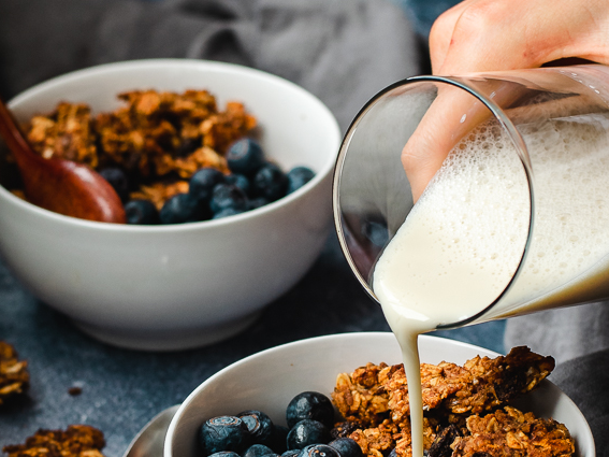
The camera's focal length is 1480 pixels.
[request] What distance is the pile of blueberry at (217, 189) from the camera at (mm)? No need to be exact. Don't use digits.
[reply] Six hundred forty-two millimetres
[request] Guess how far the point at (504, 365) is from the lens. (in mm) No need to be exact. Don't use digits.
[reply] Five hundred twelve millimetres
[request] Estimate the distance between the camera and the point at (503, 8). (in mm) No need to be exact. Don't use digits.
[reply] Five hundred thirty-five millimetres
[request] Could you figure out which of the point at (533, 112) and the point at (193, 208) is farther away?
[reply] The point at (193, 208)
